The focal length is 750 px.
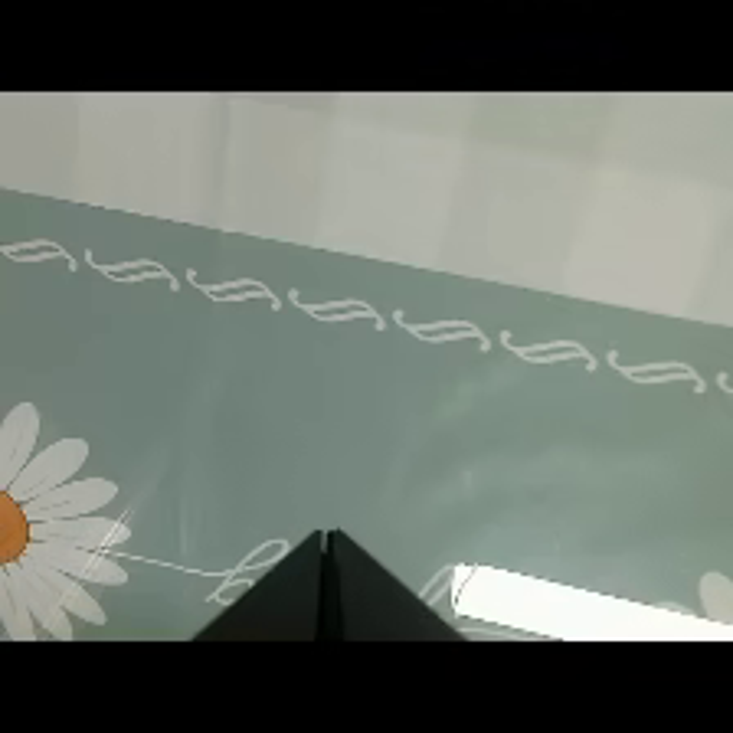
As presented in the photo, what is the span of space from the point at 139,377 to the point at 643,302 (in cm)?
17.2

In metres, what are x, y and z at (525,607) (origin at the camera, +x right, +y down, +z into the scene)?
(0.080, 0.077, 0.289)

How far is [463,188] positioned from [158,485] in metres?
0.155

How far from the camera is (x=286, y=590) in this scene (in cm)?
15.3

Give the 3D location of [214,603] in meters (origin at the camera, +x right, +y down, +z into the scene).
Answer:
(-0.043, 0.081, 0.308)

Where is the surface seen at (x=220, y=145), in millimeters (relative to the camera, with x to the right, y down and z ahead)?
(-31, -82, 236)

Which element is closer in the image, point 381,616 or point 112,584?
point 381,616

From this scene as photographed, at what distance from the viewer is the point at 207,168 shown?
23.9 centimetres

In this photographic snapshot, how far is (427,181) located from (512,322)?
0.175 ft

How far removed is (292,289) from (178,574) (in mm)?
129

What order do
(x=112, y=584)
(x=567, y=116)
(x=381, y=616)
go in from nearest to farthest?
(x=381, y=616), (x=567, y=116), (x=112, y=584)

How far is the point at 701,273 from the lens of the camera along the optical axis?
23.1cm

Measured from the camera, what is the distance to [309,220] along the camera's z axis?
241 mm

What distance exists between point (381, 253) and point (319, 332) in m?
0.034

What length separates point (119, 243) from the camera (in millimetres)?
253

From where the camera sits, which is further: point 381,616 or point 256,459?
point 256,459

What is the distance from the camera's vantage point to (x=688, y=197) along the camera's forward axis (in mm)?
223

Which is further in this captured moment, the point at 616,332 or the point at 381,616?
the point at 616,332

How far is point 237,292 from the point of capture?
0.834ft

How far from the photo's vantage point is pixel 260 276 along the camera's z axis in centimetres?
25.1

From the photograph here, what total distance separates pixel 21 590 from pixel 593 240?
26.2 cm

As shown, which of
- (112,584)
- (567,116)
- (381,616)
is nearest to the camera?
(381,616)

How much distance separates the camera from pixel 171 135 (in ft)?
0.776
